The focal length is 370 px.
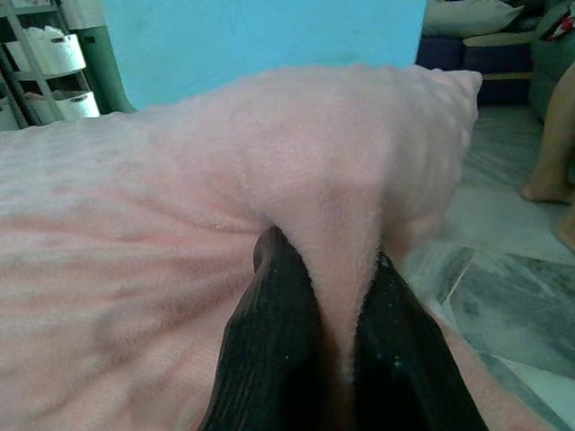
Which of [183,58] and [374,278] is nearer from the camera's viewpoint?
[374,278]

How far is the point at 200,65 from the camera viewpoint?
0.400 m

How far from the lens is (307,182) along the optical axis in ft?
0.238

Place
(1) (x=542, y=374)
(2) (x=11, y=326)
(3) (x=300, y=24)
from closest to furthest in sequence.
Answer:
1. (2) (x=11, y=326)
2. (3) (x=300, y=24)
3. (1) (x=542, y=374)

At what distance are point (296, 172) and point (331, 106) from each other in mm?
22

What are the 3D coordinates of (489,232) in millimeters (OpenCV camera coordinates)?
(500, 46, 908)

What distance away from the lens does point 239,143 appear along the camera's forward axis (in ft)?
0.315

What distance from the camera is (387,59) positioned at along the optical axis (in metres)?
0.326

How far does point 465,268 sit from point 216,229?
83.8 centimetres

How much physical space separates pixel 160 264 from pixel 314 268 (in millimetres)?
62

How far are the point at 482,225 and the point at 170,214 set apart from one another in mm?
971

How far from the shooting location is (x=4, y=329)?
106mm

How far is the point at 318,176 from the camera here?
0.072 metres

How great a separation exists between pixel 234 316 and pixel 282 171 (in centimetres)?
3.1

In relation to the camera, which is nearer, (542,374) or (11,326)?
(11,326)

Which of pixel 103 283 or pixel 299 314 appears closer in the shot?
pixel 299 314

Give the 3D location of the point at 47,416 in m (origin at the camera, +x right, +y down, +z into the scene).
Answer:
(-0.060, 0.050, 0.090)

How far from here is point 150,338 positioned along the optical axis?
0.097 m

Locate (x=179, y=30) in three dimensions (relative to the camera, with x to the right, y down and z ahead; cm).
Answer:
(-11.9, -20.0, 39.3)

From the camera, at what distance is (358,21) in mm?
324

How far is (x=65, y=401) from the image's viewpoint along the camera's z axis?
9.1cm

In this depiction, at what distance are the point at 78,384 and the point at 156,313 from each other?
0.082ft

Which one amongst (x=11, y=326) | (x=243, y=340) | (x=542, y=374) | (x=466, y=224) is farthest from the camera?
(x=466, y=224)
